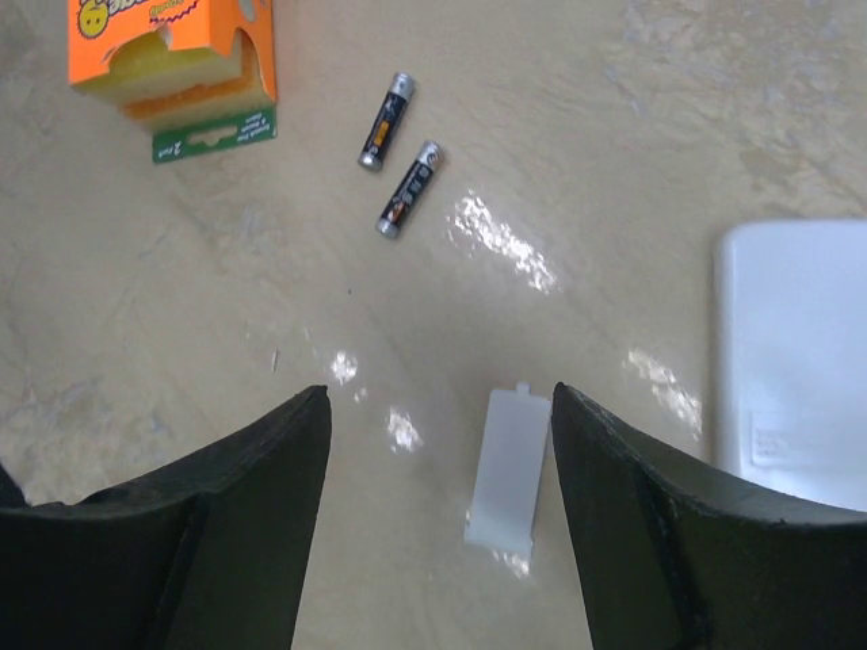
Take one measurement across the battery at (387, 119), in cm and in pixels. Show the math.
Actual size ~ 4.3 cm
Opposite edges: (368, 167), (407, 74)
Size in the image = sqrt((407 - 368)**2 + (167 - 74)**2) = 101 px
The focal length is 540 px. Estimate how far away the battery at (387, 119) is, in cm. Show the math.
Depth = focal length * actual size / size in the image = 540 * 4.3 / 101 = 23.0 cm
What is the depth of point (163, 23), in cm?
20.8
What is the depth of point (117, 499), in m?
0.071
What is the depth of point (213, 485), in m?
0.079
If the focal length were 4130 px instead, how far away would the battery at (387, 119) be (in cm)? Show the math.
Depth = focal length * actual size / size in the image = 4130 * 4.3 / 101 = 175.8 cm
